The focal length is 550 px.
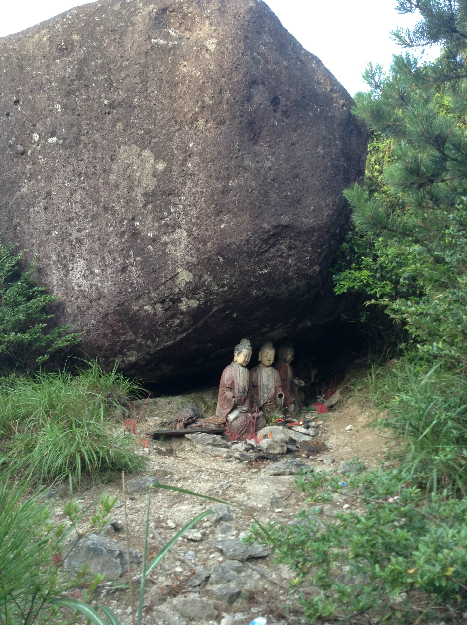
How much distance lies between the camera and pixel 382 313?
19.4 feet

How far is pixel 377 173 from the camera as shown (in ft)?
21.7

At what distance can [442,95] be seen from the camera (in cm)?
465

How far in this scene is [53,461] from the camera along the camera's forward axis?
366cm

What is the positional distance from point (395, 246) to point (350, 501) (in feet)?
7.06

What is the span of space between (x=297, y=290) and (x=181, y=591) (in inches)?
126

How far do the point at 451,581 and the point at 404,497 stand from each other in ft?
1.06

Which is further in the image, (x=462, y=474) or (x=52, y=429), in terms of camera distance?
(x=52, y=429)

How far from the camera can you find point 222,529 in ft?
10.2

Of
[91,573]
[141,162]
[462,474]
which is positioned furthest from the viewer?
[141,162]

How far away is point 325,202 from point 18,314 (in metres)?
3.01

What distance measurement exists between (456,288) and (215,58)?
305 cm

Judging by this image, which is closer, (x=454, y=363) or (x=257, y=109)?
(x=454, y=363)

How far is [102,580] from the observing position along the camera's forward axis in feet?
8.30

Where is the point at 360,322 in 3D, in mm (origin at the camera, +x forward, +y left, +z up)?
(6270, -1444, -109)

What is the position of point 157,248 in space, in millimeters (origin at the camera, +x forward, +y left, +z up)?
(4934, 684, 577)

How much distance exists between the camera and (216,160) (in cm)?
487

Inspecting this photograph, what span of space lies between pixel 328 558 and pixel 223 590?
608 millimetres

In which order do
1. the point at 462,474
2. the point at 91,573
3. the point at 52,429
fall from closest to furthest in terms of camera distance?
the point at 91,573
the point at 462,474
the point at 52,429

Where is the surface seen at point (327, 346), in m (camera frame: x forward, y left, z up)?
(6.84, -1.17, -0.43)

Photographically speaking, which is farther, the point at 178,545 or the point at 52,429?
the point at 52,429

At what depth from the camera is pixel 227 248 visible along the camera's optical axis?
4.85m

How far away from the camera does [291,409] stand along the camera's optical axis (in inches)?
224
